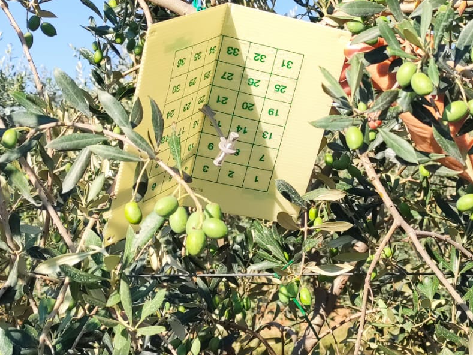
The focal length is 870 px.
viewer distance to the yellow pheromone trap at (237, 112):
647 mm.
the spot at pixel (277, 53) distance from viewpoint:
641 mm.
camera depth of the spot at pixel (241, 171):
658 mm.
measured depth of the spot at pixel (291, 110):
655 mm.
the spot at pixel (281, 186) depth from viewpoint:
650 mm.
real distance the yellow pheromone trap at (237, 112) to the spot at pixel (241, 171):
46 mm.
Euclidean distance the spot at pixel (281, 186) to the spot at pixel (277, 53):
100 mm.
